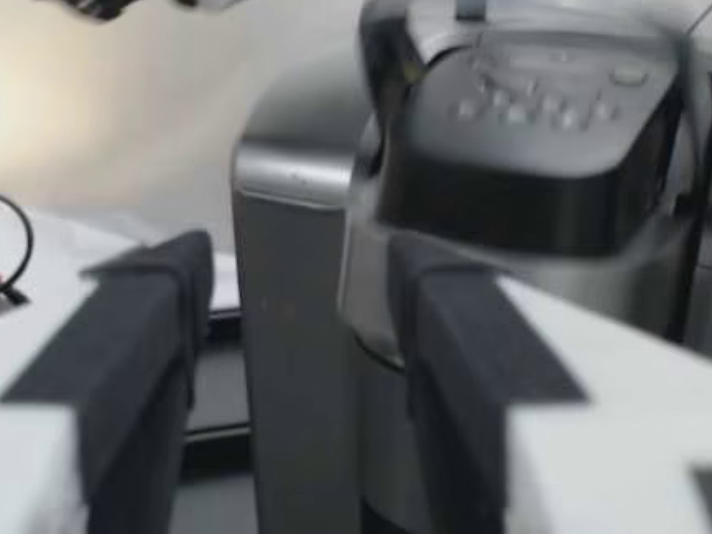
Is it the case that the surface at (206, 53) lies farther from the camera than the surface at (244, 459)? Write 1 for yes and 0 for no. 1
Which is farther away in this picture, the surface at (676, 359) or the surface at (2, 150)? The farther one is the surface at (2, 150).
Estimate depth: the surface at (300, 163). I'd say 39.1cm.
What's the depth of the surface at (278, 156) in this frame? About 39.5cm from the camera.
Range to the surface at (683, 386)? Close to 7.6cm.
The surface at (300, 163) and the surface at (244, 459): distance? Around 34.4cm, point to point.
